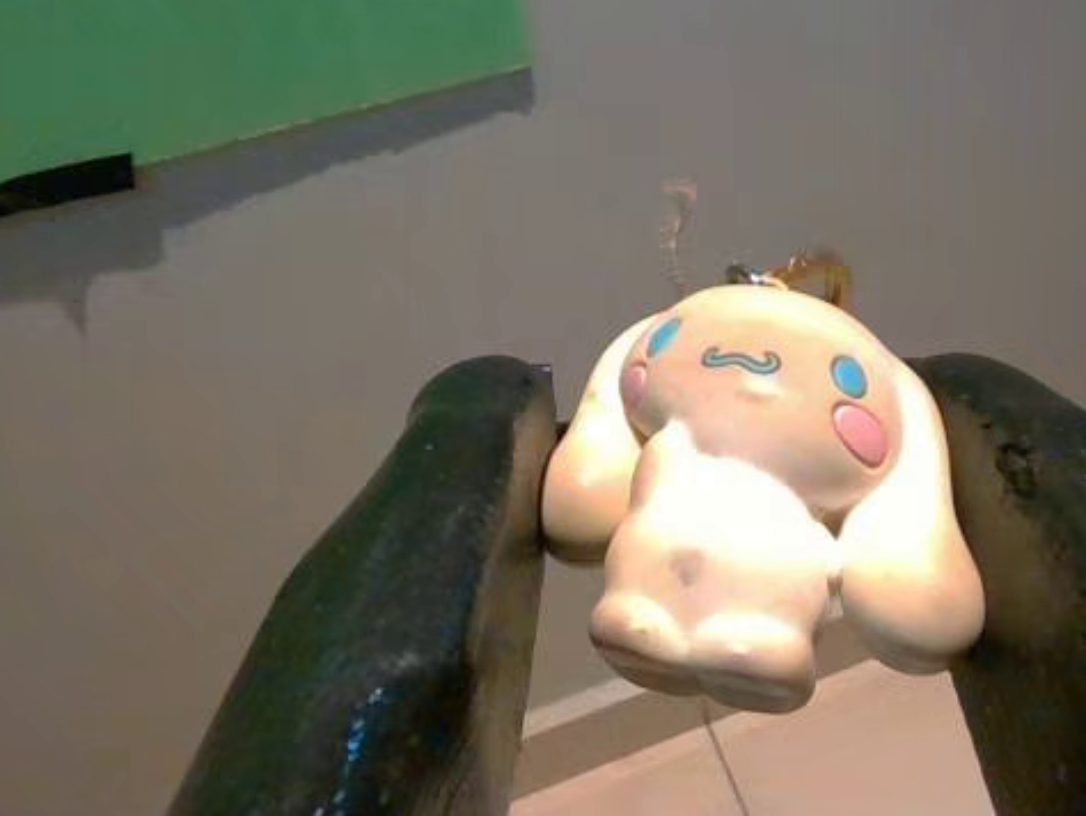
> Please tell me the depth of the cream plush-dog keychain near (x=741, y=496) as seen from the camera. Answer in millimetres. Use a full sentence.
Seen from the camera, the cream plush-dog keychain near (x=741, y=496) lies at a depth of 76 mm.
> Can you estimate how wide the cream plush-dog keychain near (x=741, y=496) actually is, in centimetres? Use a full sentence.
The physical width of the cream plush-dog keychain near (x=741, y=496) comes out to 4 cm.
